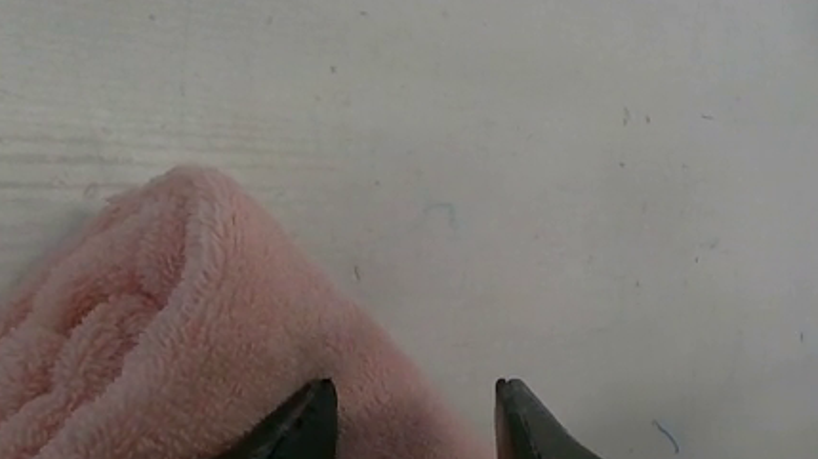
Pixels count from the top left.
Question: Can you confirm the pink towel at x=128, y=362 lies to the right of the end effector?
Answer: no

